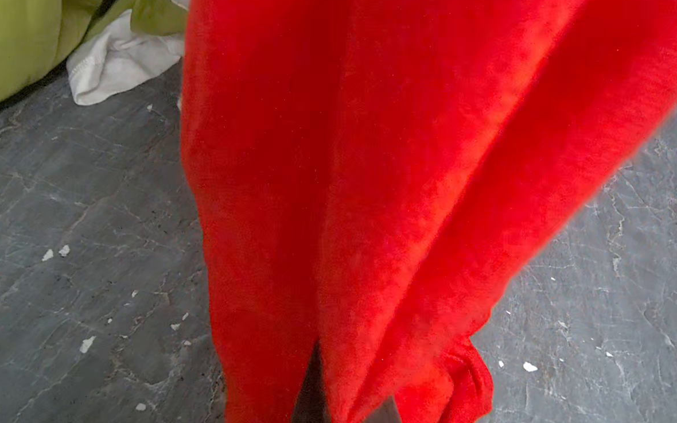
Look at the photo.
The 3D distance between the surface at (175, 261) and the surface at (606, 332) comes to 23.5 centimeters.
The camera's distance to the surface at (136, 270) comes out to 21.0 centimeters.
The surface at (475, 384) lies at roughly 19.0 centimeters from the camera.
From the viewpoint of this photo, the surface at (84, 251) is 21.2 centimeters away.
